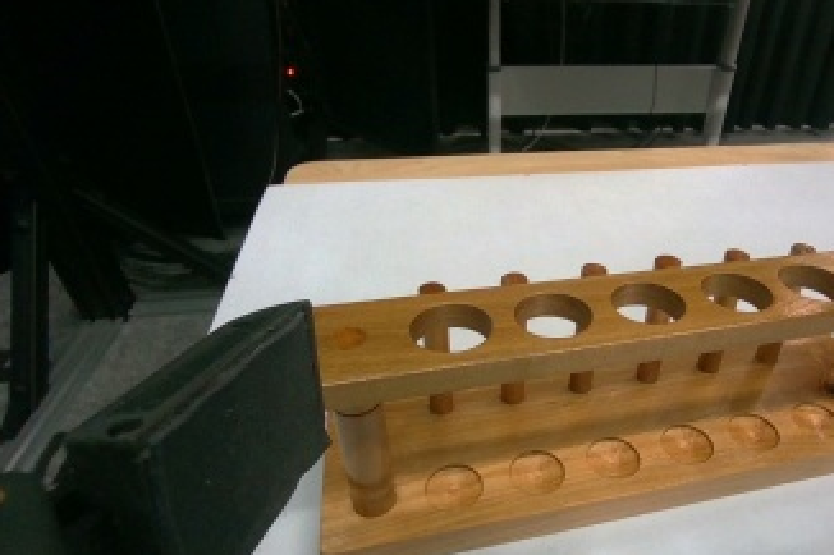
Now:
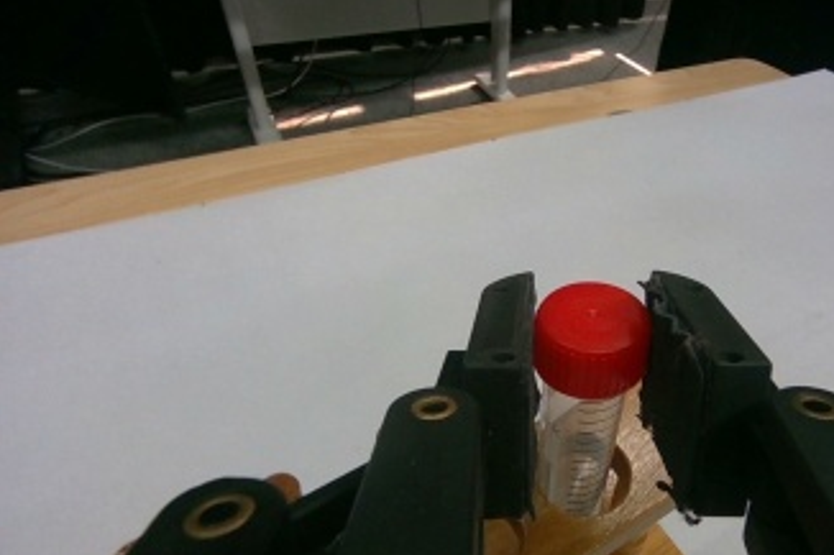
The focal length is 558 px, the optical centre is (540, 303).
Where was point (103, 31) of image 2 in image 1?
[400, 96]
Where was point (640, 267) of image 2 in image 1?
out of view
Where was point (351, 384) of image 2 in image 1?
hidden
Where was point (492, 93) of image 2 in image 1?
hidden
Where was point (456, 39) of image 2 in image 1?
[667, 129]
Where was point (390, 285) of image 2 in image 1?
[665, 238]
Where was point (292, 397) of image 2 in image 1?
hidden
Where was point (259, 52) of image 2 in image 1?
[505, 121]
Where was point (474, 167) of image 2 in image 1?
[728, 179]
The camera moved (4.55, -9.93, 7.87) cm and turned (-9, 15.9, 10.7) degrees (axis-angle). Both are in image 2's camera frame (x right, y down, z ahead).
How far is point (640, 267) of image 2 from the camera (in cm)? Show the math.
In image 1: out of view, so can't triangulate
Depth by eye ≈ 32.6 cm
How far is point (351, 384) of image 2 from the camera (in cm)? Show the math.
In image 1: hidden, so can't triangulate
Depth by eye ≈ 24.8 cm
